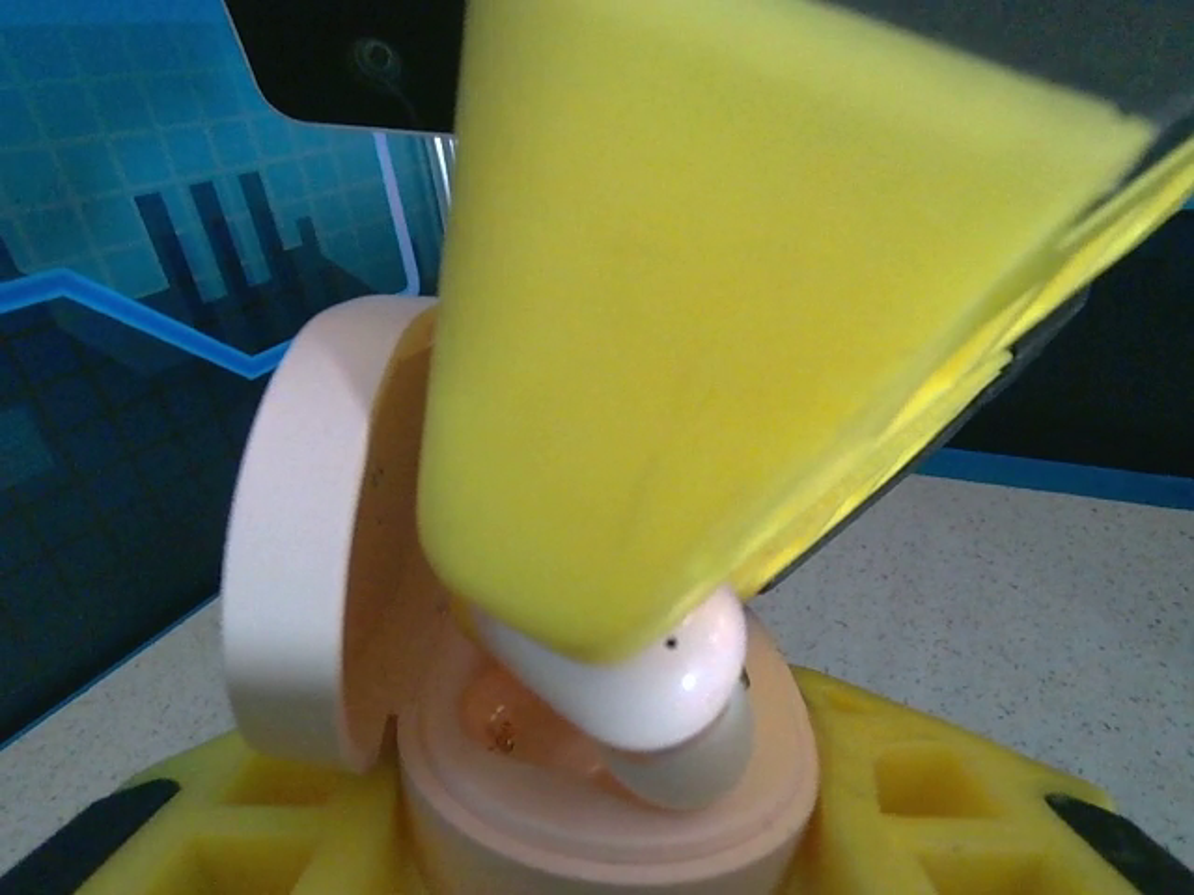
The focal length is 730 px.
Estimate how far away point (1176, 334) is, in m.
0.52
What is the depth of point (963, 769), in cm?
6.4
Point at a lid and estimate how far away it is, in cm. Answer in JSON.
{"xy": [333, 597], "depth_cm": 4.6}
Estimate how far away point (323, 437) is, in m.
0.05
